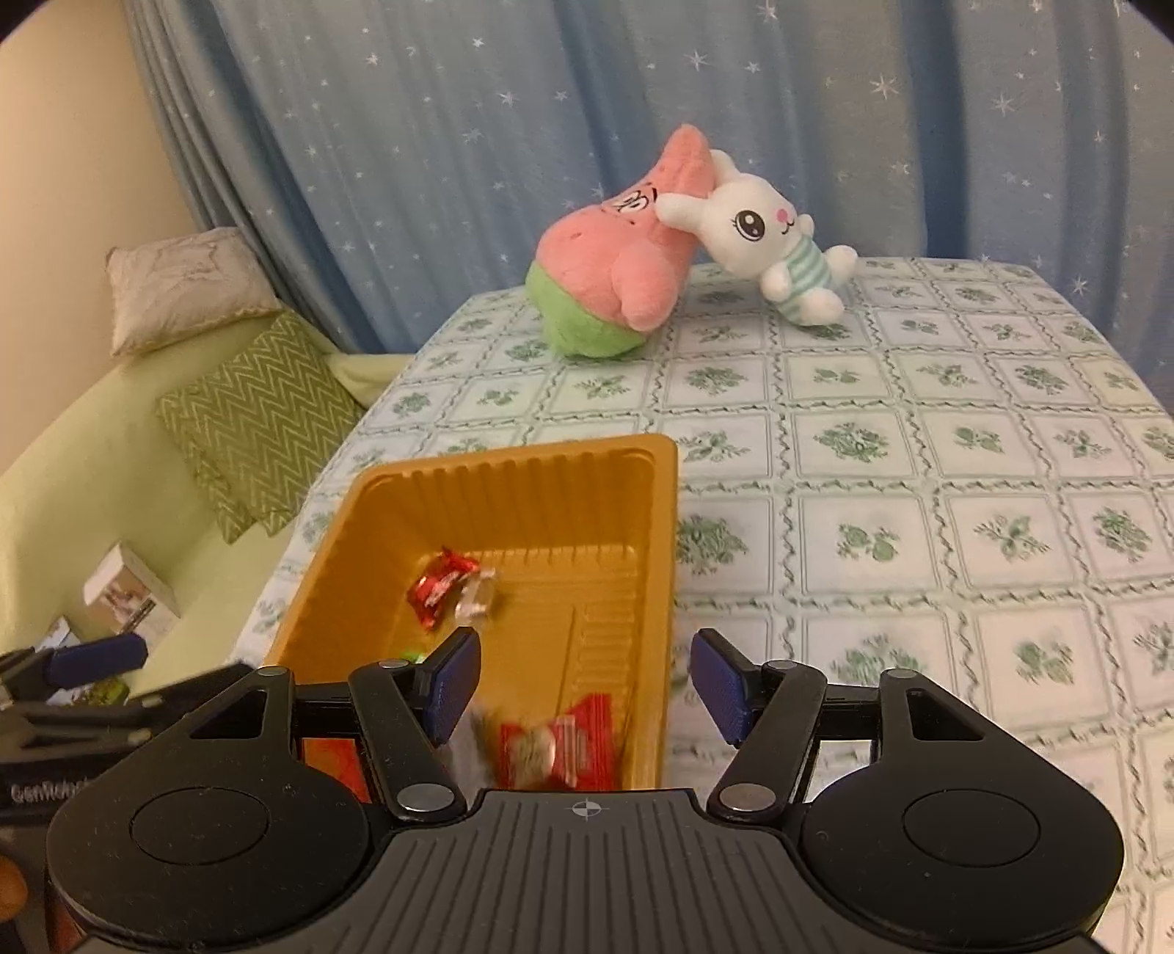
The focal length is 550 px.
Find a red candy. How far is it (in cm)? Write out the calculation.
Pixel: (450, 568)
Opposite edges: (416, 615), (461, 555)
Apparent size = √((461 - 416)² + (615 - 555)²) = 75 px
True size ≈ 4.8 cm
Distance from the camera = focal length · true size / apparent size = 550 · 4.8 / 75 = 35.2 cm
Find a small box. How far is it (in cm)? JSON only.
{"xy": [124, 594], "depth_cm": 79.7}
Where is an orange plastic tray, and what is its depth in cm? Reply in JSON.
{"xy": [577, 525], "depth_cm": 34.0}
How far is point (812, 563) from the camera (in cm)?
29.6
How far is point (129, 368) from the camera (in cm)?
88.4
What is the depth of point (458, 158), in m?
0.792
